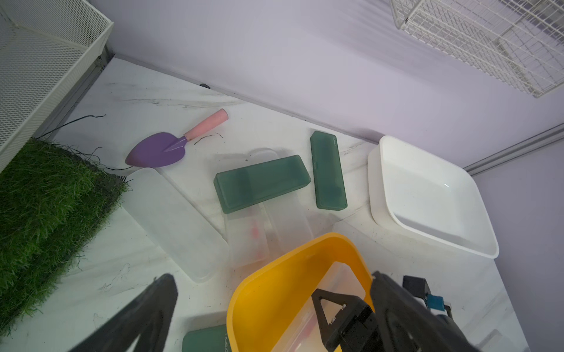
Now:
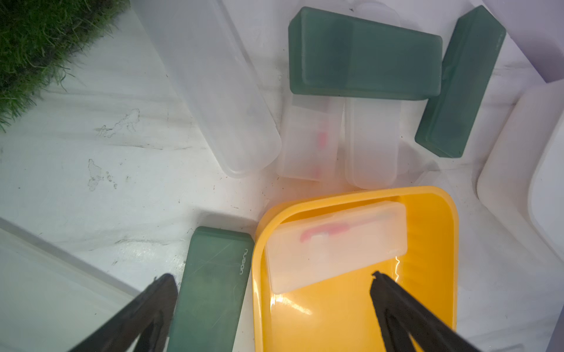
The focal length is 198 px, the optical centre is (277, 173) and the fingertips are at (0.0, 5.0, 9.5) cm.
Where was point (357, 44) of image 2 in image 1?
[252, 177]
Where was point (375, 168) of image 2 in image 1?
[297, 236]
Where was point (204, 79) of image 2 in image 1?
[170, 227]
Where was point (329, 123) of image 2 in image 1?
[256, 221]
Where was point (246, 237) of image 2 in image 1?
[221, 326]
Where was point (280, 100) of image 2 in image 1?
[222, 219]
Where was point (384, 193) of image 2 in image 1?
[299, 248]
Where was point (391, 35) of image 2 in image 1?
[270, 166]
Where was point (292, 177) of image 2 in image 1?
[243, 265]
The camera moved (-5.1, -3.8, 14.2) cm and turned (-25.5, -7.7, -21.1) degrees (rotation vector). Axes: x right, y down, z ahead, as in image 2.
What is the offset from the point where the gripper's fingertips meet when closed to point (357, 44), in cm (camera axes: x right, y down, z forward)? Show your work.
Same point in image 1: (252, 177)
Lens distortion: small
Corrected for the turn = (252, 177) rotated by (25.5, 7.7, 21.1) degrees = (295, 80)
Shift in x = 295 - 357 = -62 px
Pixels from centre = 295 - 277 = 18 px
Depth = (focal length * move right - pixels from centre * move ahead) / shift = (198 * (-5.1) - 18 * 14.2) / (-62) = (-1009.8 - 255.6) / (-62) = -1265.4 / (-62) = 20.4 cm
Right of the camera ≈ 8.2 cm
Down from the camera ≈ -12.5 cm
From the fingertips = (right, down, depth) - fingertips = (8.2, -12.5, 20.4) - (0.0, 5.0, 9.5) = (8.2, -17.5, 10.9) cm
If I closed now, would that point be between the fingertips? no
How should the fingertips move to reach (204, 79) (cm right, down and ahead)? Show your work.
Same point in image 1: (170, 227)
Lens distortion: small, but non-square pixels can throw off triangulation
Estimated depth ≈ 21.5 cm
Right of the camera ≈ -7.9 cm
Down from the camera ≈ -9.6 cm
From the fingertips = (right, down, depth) - fingertips = (-7.9, -9.6, 21.5) - (0.0, 5.0, 9.5) = (-7.9, -14.6, 12.0) cm
If I closed now, would that point be between the fingertips? no
